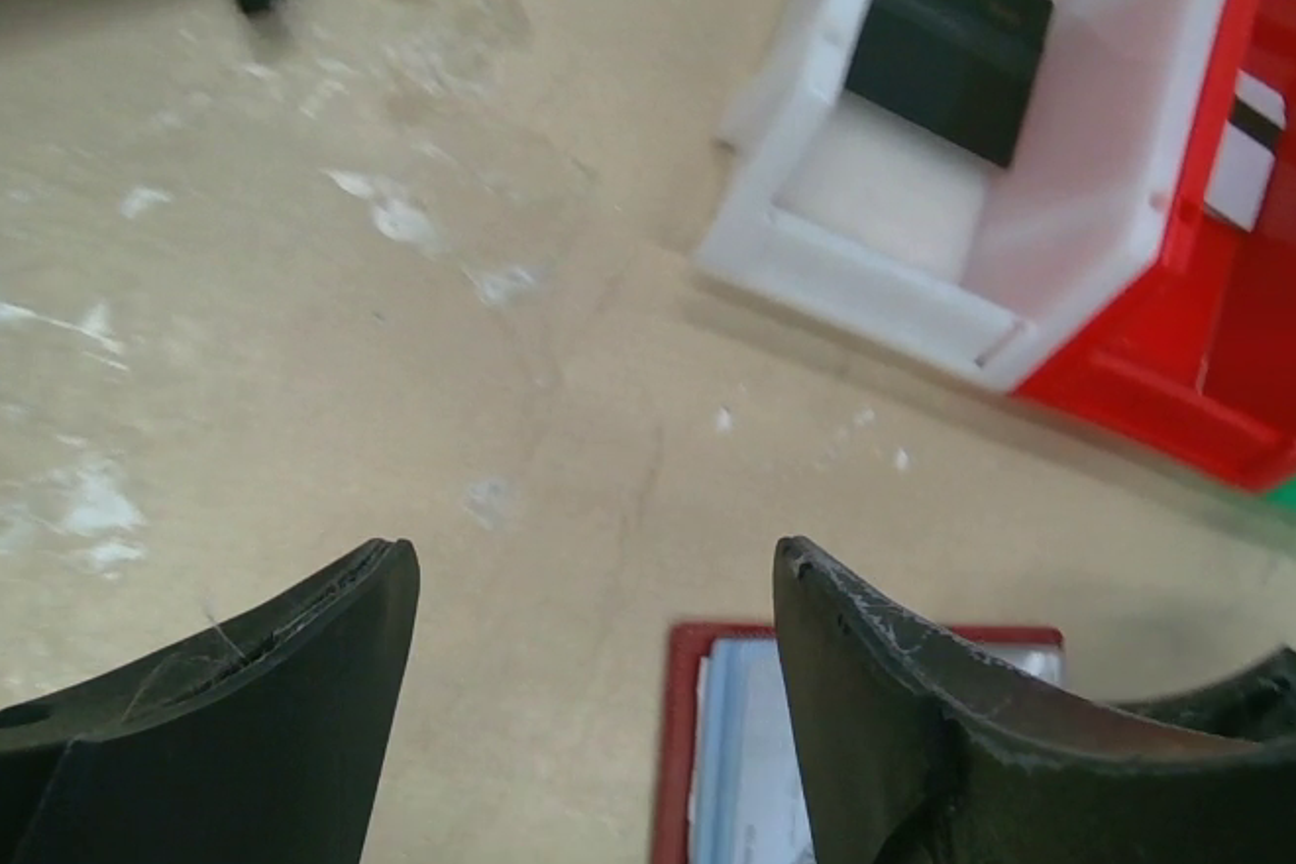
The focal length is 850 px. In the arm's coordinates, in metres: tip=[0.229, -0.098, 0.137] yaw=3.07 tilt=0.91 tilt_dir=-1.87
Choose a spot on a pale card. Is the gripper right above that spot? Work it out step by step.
Pale card: pixel (1245, 160)
Going straight down, the gripper lands at: (496, 510)
Offset right in the image ≈ 0.299 m
Offset up in the image ≈ 0.140 m
Image right, in the arm's axes = (cos(yaw), sin(yaw)) = (cos(3.07), sin(3.07)) = (-0.997, 0.072)
Image up, in the arm's axes = (-sin(yaw), cos(yaw)) = (-0.072, -0.997)
Move = offset right · image right + offset up · image up = 0.299 · (-0.997, 0.072) + 0.140 · (-0.072, -0.997) = (-0.308, -0.118) m
Target = tip + move = (0.229, -0.098) + (-0.308, -0.118) = (-0.079, -0.216) m
Distance to move = √((-0.308)² + (-0.118)²) = 0.330 m
Lined up (within 0.02 m)? 0.330 ≥ 0.02, so no
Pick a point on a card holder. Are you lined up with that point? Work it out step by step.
Card holder: pixel (735, 741)
Going straight down, the gripper lands at: (496, 510)
Offset right in the image ≈ 0.081 m
Offset up in the image ≈ -0.077 m
Image right, in the arm's axes = (cos(yaw), sin(yaw)) = (cos(3.07), sin(3.07)) = (-0.997, 0.072)
Image up, in the arm's axes = (-sin(yaw), cos(yaw)) = (-0.072, -0.997)
Move = offset right · image right + offset up · image up = 0.081 · (-0.997, 0.072) + (-0.077) · (-0.072, -0.997) = (-0.075, 0.083) m
Target = tip + move = (0.229, -0.098) + (-0.075, 0.083) = (0.154, -0.015) m
Distance to move = √((-0.075)² + 0.083²) = 0.112 m
Lined up (within 0.02 m)? 0.112 ≥ 0.02, so no
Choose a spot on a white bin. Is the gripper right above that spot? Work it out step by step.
White bin: pixel (890, 289)
Going straight down, the gripper lands at: (496, 510)
Offset right in the image ≈ 0.115 m
Offset up in the image ≈ 0.070 m
Image right, in the arm's axes = (cos(yaw), sin(yaw)) = (cos(3.07), sin(3.07)) = (-0.997, 0.072)
Image up, in the arm's axes = (-sin(yaw), cos(yaw)) = (-0.072, -0.997)
Move = offset right · image right + offset up · image up = 0.115 · (-0.997, 0.072) + 0.070 · (-0.072, -0.997) = (-0.120, -0.062) m
Target = tip + move = (0.229, -0.098) + (-0.120, -0.062) = (0.109, -0.160) m
Distance to move = √((-0.120)² + (-0.062)²) = 0.135 m
Lined up (within 0.02 m)? 0.135 ≥ 0.02, so no
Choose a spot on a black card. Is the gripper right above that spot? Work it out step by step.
Black card: pixel (951, 44)
Going straight down, the gripper lands at: (496, 510)
Offset right in the image ≈ 0.156 m
Offset up in the image ≈ 0.167 m
Image right, in the arm's axes = (cos(yaw), sin(yaw)) = (cos(3.07), sin(3.07)) = (-0.997, 0.072)
Image up, in the arm's axes = (-sin(yaw), cos(yaw)) = (-0.072, -0.997)
Move = offset right · image right + offset up · image up = 0.156 · (-0.997, 0.072) + 0.167 · (-0.072, -0.997) = (-0.168, -0.155) m
Target = tip + move = (0.229, -0.098) + (-0.168, -0.155) = (0.061, -0.253) m
Distance to move = √((-0.168)² + (-0.155)²) = 0.229 m
Lined up (within 0.02 m)? 0.229 ≥ 0.02, so no
